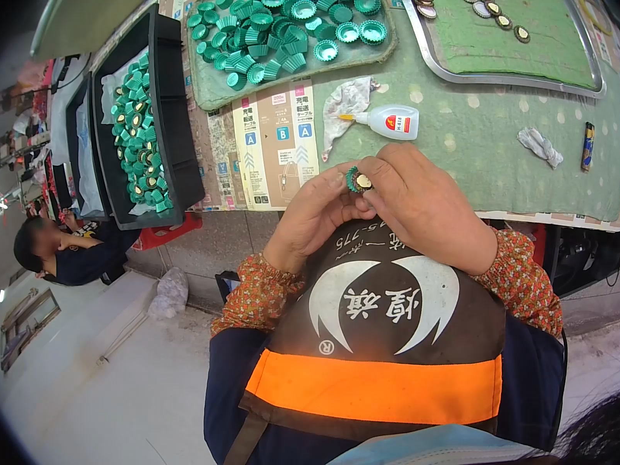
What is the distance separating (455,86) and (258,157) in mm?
313

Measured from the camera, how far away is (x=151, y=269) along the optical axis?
2153 mm

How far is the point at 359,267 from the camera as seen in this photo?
0.270 metres

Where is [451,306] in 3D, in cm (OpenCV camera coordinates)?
(13.2, 7.0, 18.9)

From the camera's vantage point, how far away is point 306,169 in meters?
0.349

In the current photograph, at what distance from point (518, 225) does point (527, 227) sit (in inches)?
2.17

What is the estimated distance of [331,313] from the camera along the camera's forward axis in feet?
0.771

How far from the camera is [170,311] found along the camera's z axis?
5.406 ft

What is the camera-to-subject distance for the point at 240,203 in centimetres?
42.2

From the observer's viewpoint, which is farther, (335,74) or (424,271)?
(335,74)

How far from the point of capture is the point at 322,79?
0.928ft

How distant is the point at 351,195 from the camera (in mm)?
319

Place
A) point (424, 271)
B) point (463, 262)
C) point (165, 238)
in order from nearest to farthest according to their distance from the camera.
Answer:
point (463, 262) → point (424, 271) → point (165, 238)

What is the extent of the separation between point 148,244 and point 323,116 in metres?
1.272

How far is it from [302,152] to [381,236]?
169 millimetres

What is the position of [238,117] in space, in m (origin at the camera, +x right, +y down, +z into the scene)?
(-0.120, -0.189, 0.351)

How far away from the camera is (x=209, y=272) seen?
5.857 ft

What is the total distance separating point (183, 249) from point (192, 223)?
48.3cm

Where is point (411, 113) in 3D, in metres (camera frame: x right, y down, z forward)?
(0.120, -0.144, 0.243)

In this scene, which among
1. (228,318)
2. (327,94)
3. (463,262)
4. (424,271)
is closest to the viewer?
(463,262)

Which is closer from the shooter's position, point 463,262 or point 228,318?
point 463,262

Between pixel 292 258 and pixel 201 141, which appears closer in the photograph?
pixel 292 258

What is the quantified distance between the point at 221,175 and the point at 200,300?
187.7 cm
